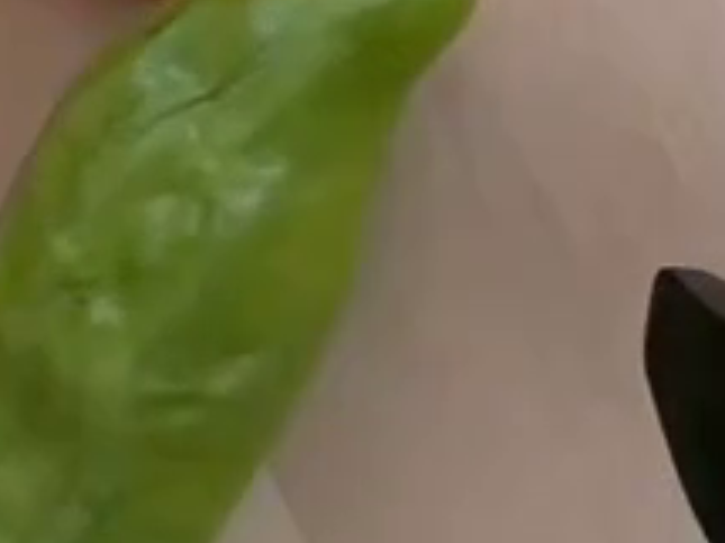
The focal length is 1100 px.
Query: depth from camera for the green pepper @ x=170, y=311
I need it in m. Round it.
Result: 0.13 metres.
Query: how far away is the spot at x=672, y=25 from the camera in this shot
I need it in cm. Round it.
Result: 16 centimetres.
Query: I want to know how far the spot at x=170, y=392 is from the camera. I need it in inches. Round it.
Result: 5 inches.
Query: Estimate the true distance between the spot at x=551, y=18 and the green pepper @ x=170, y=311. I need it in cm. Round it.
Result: 7 centimetres.
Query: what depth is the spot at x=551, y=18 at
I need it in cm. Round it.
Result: 16 centimetres.
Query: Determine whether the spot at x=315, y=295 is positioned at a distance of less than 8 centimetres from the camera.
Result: No.
